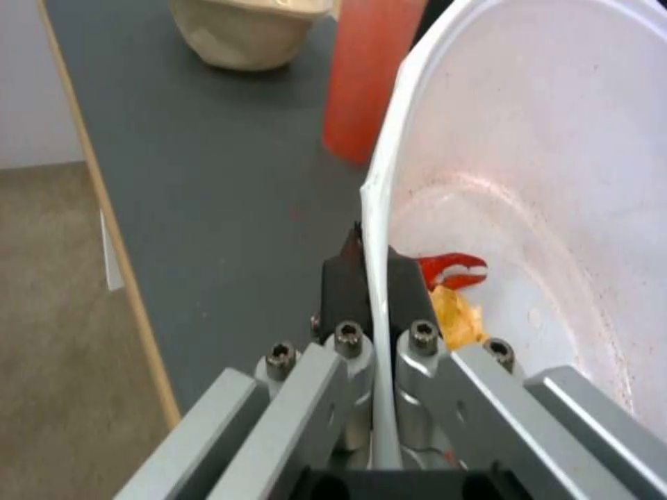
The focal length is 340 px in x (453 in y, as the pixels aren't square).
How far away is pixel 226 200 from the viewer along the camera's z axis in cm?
30.2

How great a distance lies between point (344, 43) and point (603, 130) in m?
0.20

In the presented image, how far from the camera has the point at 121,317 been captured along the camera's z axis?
3.200 ft

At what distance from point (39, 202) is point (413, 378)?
140.6 cm

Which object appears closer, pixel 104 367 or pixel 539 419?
pixel 539 419

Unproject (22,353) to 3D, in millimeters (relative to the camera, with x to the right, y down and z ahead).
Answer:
(-795, 202, 852)

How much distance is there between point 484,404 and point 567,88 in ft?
0.54

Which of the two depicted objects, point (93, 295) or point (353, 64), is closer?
point (353, 64)

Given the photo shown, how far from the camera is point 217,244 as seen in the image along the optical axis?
27.4cm

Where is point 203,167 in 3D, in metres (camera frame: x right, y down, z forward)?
(-0.123, -0.058, 0.317)

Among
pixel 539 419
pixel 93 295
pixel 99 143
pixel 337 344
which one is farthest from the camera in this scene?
pixel 93 295

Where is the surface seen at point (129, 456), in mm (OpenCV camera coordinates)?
(-501, 382, 817)

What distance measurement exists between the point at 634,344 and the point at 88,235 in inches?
51.85

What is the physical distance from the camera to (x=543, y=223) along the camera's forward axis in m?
0.21

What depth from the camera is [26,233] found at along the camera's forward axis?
1022 millimetres

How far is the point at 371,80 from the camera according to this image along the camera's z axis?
30.5 centimetres

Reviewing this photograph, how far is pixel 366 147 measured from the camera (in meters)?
0.36

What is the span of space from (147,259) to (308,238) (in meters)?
0.13

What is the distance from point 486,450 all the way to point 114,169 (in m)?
0.31

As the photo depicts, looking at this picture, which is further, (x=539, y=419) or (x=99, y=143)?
(x=99, y=143)

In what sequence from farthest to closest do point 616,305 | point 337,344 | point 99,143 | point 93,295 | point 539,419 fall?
point 93,295
point 99,143
point 616,305
point 337,344
point 539,419

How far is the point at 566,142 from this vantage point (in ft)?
0.61

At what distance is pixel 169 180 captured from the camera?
0.30 m
